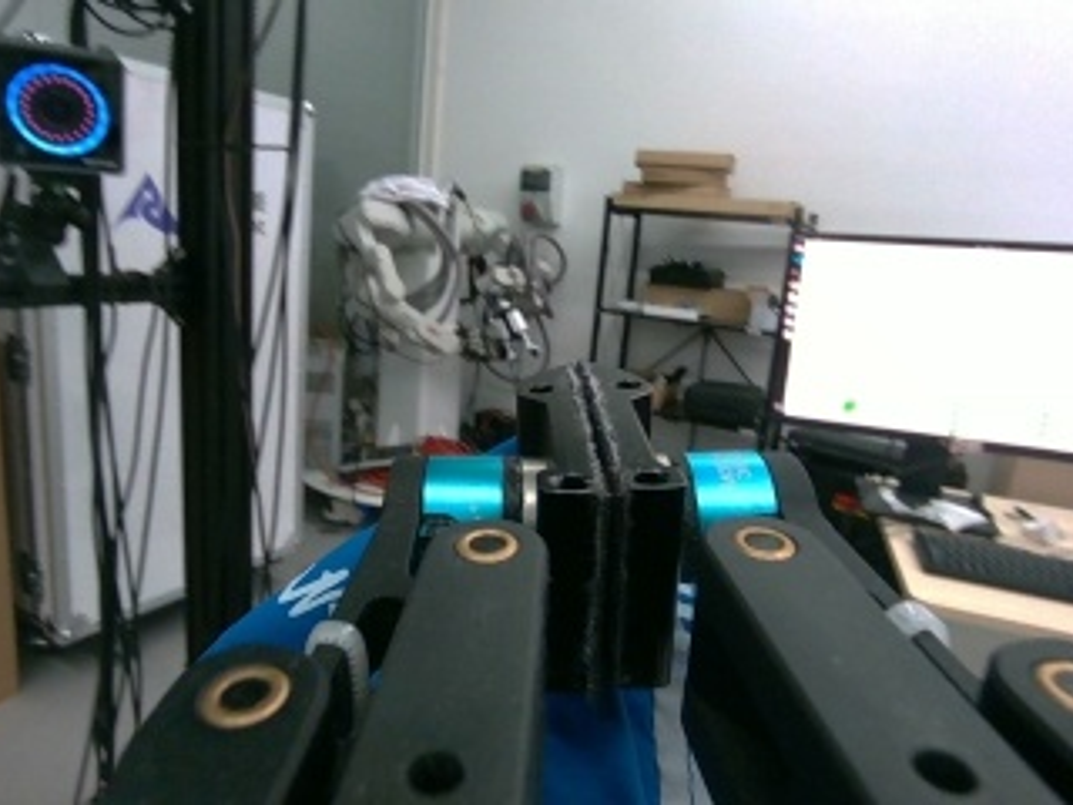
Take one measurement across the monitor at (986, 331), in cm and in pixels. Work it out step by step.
True size ≈ 34.5 cm
Opposite edges: (982, 440), (990, 242)
Size in the image = sqrt((990 - 982)^2 + (440 - 242)^2) = 198 px
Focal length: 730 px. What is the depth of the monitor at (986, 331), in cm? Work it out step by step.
Depth = focal length * true size / size in the image = 730 * 34.5 / 198 = 127.2 cm
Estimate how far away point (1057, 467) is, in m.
1.902
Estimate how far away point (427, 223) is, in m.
2.724
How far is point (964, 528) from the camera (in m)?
1.279
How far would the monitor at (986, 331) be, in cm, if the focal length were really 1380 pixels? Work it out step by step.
Depth = focal length * true size / size in the image = 1380 * 34.5 / 198 = 240.5 cm
